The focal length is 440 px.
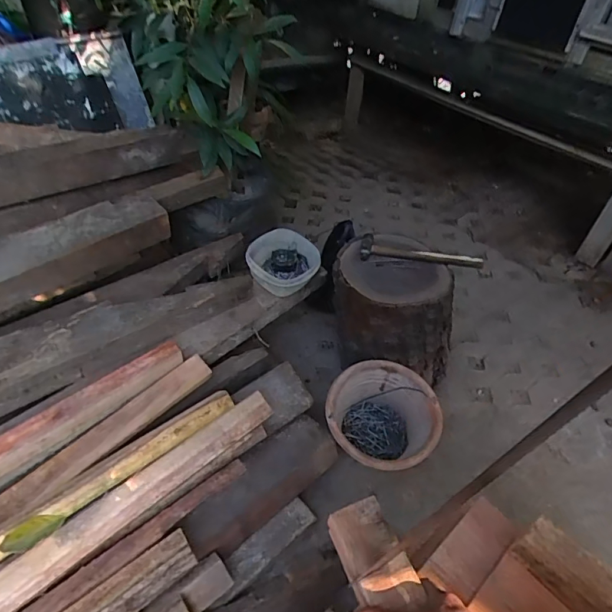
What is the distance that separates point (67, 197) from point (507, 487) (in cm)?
127.7

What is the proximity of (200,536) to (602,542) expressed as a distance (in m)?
0.860

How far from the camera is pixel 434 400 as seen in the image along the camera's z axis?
101.2 centimetres

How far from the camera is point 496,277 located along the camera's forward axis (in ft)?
5.055

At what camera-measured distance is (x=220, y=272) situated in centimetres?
129.2

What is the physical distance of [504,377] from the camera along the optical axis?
1298 mm

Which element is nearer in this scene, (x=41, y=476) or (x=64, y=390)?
(x=41, y=476)

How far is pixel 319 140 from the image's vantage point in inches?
91.60

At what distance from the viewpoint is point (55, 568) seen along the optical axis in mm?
668

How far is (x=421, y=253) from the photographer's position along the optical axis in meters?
1.061

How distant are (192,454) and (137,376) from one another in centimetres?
19.6

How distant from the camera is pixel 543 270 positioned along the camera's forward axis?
1628 millimetres

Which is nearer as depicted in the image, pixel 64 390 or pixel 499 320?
pixel 64 390

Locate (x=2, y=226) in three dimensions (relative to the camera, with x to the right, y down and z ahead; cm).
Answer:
(-71.6, -18.7, 104.6)

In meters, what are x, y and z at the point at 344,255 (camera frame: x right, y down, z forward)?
(0.093, -0.122, 1.062)

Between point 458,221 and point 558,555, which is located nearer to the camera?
point 558,555

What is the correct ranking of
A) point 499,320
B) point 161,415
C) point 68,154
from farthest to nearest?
point 499,320 > point 68,154 > point 161,415

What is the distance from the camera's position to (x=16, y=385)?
32.39 inches

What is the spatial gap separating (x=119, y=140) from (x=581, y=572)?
3.881 feet

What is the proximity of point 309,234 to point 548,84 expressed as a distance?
97.5cm

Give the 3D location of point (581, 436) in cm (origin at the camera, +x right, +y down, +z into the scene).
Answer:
(71.0, 33.6, 114.4)

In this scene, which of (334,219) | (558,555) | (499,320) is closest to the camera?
(558,555)

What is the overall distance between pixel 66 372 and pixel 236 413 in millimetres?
347
